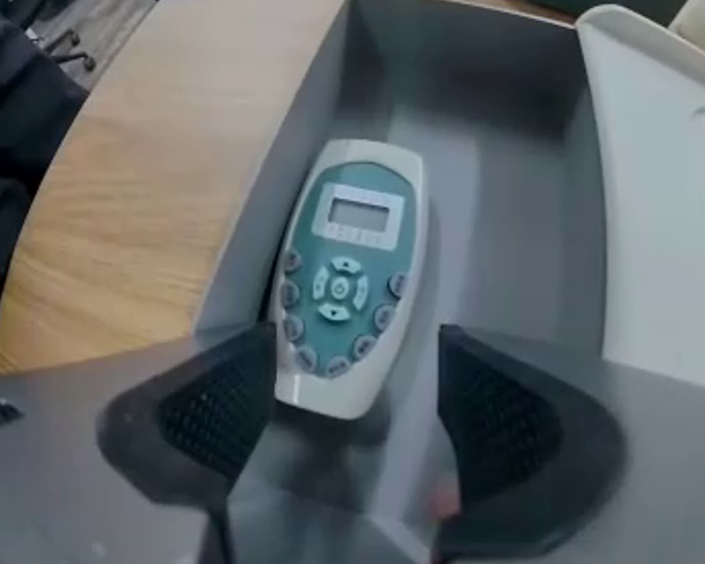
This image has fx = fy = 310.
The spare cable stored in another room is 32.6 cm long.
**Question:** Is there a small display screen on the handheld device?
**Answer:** Yes, it has a small display screen.

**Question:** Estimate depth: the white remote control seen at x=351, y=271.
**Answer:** approx. 12.1 cm

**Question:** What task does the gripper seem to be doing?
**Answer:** Picking up or placing a remote control

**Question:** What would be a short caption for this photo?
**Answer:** Gripper over a white and green remote

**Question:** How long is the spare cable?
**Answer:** 32.6 cm

